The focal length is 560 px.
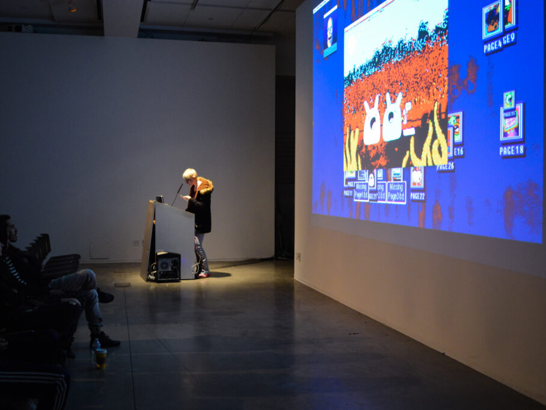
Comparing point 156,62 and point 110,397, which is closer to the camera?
point 110,397

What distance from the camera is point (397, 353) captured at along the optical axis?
14.8ft

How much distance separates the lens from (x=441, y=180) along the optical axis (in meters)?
4.45

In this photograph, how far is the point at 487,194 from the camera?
3.91 m

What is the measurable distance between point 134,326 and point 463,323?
2.97 meters

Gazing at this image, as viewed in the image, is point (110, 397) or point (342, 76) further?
point (342, 76)

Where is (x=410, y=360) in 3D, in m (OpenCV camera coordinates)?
(1.05, 1.19, 4.33)

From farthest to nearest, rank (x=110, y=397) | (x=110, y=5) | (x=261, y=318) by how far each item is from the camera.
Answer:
(x=110, y=5) → (x=261, y=318) → (x=110, y=397)

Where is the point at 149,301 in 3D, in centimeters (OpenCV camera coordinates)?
(-143, 112, 653)

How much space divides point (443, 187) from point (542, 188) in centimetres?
103

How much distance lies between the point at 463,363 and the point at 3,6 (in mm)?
8607

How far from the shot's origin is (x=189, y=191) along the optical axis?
9.99 m

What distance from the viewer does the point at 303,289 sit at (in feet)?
24.3

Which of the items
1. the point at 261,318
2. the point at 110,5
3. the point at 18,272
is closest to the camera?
the point at 18,272

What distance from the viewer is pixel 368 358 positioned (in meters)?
4.37

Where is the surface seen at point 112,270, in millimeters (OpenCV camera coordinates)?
(-2549, 1043, 8939)

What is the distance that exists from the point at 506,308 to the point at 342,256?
9.32 feet

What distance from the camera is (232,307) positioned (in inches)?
246

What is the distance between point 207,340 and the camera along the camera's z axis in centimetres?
488

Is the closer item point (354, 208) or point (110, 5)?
point (354, 208)

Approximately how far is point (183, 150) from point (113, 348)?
597 cm

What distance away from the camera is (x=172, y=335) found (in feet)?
16.5

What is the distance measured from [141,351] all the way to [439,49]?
3.38 m
